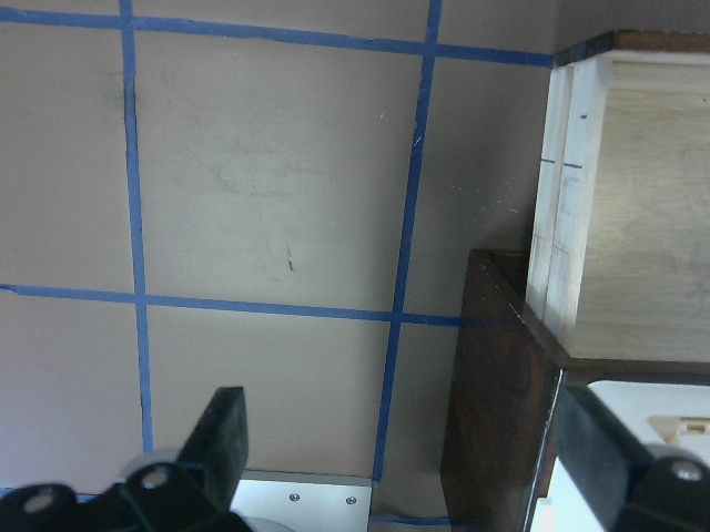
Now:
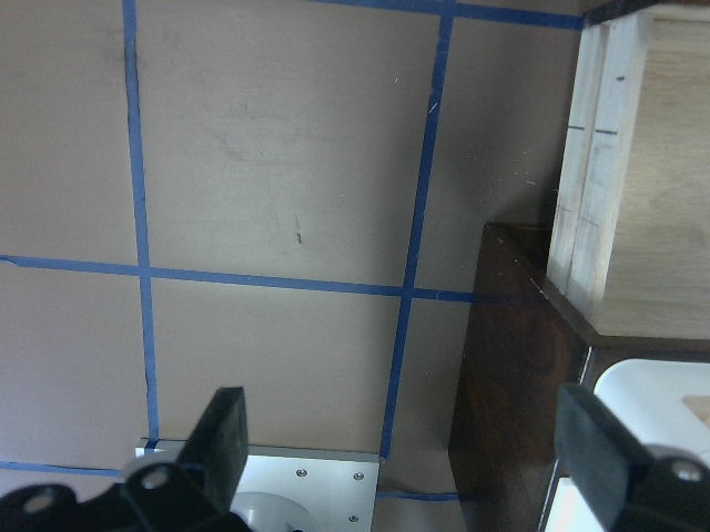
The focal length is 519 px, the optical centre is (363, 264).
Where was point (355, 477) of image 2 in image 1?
[348, 501]
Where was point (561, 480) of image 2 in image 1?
[539, 500]
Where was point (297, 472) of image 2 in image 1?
[291, 497]
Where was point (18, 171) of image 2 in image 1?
[20, 203]
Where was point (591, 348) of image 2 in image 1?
[562, 371]
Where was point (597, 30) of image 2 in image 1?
[563, 71]
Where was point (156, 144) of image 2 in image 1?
[153, 177]
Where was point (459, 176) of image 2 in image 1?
[444, 205]
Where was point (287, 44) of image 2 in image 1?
[278, 83]
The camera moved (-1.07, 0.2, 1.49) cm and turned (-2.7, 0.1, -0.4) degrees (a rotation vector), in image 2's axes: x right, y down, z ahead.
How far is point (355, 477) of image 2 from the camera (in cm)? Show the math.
Same point in image 1: (348, 501)
Lens distortion: small
Without the rotation = (348, 501) rotated by (2.7, -0.1, 0.4) degrees = (346, 472)
Shift in x = 346 − 355 = -9 px, too small to triangulate
Depth by eye ≈ 54.5 cm
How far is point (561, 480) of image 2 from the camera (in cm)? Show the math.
Same point in image 1: (539, 500)
Lens distortion: small
Without the rotation = (539, 500) rotated by (2.7, -0.1, 0.4) degrees = (533, 472)
Shift in x = 533 − 561 = -28 px
Pixels from centre = 533 − 363 = 170 px
Depth = (focal length × move right − pixels from centre × move ahead) / shift = (519 × (-1.07) − 170 × 1.49) / (-28) = (-555.33 − 253.3) / (-28) = -808.63 / (-28) = 28.9 cm
